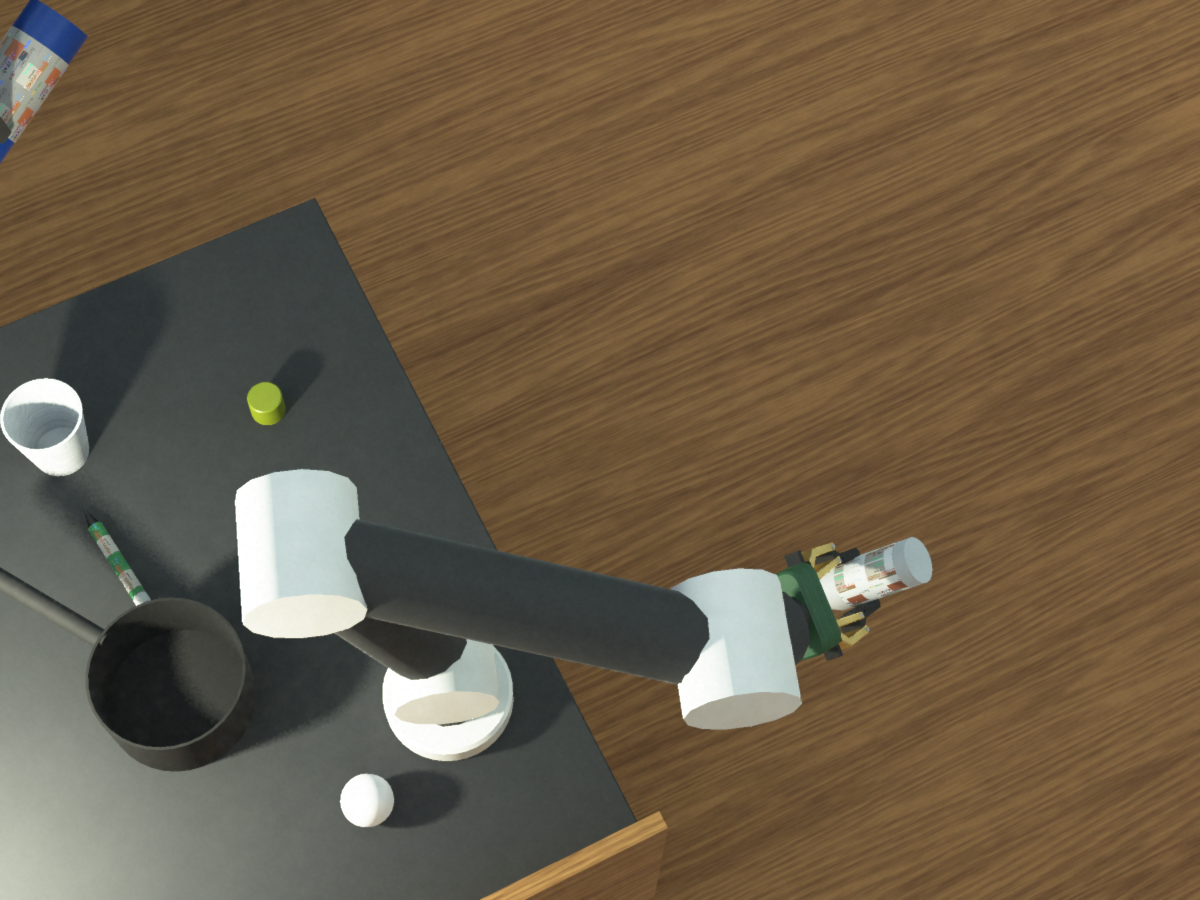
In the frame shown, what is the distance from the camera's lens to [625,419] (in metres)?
3.137

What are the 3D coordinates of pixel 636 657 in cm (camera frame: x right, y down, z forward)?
(3.3, 18.6, 178.1)

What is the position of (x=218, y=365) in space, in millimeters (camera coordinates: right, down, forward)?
(-456, -101, 2376)

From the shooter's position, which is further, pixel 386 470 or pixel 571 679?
pixel 571 679

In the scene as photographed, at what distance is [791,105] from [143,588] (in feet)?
5.250

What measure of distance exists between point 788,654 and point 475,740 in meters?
0.487

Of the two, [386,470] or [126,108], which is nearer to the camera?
[386,470]

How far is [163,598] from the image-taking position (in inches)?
84.76

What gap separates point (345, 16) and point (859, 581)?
1837 mm

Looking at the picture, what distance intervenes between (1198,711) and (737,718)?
53.95 inches

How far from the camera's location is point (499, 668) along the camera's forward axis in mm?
2189

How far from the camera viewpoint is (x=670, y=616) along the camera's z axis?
5.852ft

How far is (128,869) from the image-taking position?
212.6 cm

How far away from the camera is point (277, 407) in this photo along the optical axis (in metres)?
2.317

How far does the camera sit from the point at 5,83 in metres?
2.262

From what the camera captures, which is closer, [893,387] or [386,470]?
[386,470]

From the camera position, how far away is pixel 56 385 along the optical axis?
2.258m
